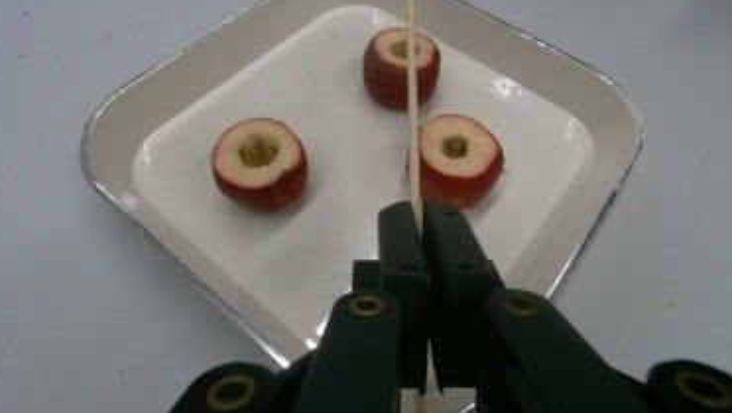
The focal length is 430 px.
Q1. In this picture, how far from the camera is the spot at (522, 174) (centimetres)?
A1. 15.4

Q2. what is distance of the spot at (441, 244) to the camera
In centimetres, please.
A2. 8.2

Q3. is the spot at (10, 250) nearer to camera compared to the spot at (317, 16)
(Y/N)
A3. Y.

